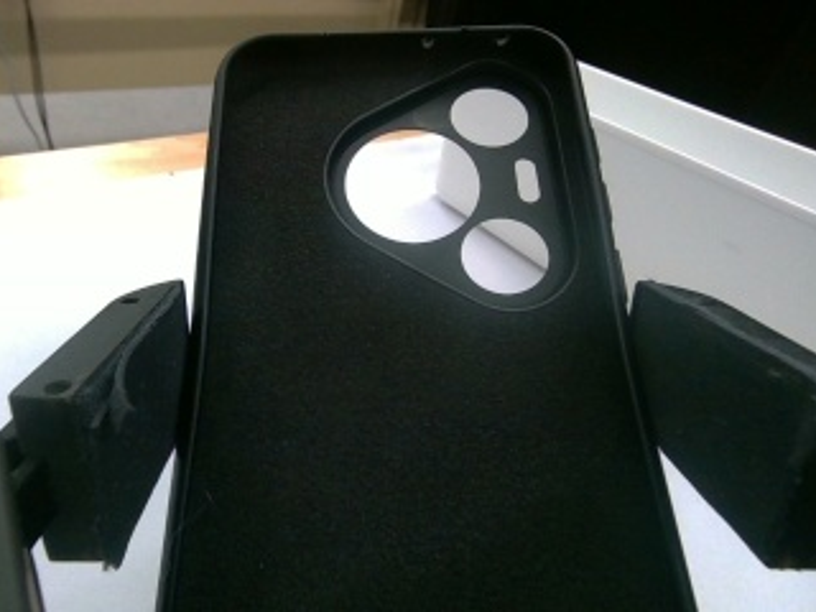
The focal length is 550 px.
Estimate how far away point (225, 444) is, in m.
0.083
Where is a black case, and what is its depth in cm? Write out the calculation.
Location: (419, 467)
Edge pixels: (195, 318), (623, 318)
Span in the image = 623 - 195 = 428 px
Real span ≈ 6.9 cm
Distance from the camera = focal length · real span / span in the image = 550 · 6.9 / 428 = 8.9 cm
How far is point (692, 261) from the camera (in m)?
0.257
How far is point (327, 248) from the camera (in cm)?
9.8
